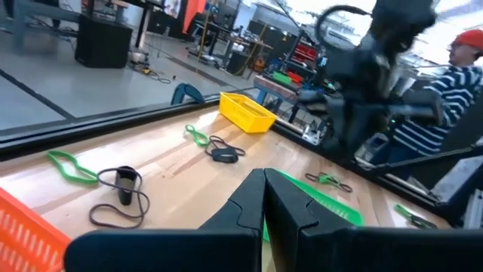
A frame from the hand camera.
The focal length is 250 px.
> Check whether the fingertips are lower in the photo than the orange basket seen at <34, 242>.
no
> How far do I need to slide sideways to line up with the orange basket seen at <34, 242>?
16.3 centimeters left
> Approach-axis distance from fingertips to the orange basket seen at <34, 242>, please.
4.3 centimeters
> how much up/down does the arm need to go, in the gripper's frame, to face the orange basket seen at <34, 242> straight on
7.7 centimeters down
